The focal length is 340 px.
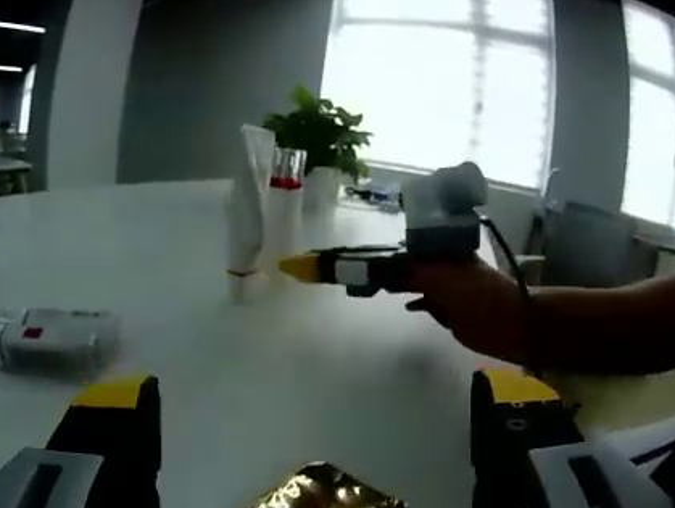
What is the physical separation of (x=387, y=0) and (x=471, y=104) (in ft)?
3.317

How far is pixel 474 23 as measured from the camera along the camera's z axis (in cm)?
188.2

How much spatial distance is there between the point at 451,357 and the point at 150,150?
335.5 centimetres

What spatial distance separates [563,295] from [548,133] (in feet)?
7.438

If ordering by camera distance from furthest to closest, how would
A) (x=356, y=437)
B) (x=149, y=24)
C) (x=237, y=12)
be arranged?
(x=149, y=24) → (x=237, y=12) → (x=356, y=437)

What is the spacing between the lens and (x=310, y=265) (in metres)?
0.293

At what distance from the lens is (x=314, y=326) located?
1.080 feet

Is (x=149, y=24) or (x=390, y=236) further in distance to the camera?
(x=149, y=24)

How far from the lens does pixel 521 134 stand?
1.990m

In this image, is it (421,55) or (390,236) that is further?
(421,55)

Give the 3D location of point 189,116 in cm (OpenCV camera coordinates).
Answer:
(-130.3, -119.7, 263.4)

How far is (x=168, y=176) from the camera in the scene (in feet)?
9.245

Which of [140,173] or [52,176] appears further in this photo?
[140,173]

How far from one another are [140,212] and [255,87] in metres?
2.116

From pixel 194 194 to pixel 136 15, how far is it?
7.840ft

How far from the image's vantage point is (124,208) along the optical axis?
680mm

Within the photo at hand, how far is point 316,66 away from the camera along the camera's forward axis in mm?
2218

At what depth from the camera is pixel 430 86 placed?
2.102 m

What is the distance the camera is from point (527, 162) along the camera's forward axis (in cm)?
202.0

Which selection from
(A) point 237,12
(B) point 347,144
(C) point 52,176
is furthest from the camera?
(A) point 237,12

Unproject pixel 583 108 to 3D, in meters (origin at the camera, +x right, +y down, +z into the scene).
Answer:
(1.732, -0.931, 1.740)

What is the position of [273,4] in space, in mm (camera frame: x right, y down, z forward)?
(-495, -2030, 2207)

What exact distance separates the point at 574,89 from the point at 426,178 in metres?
2.395
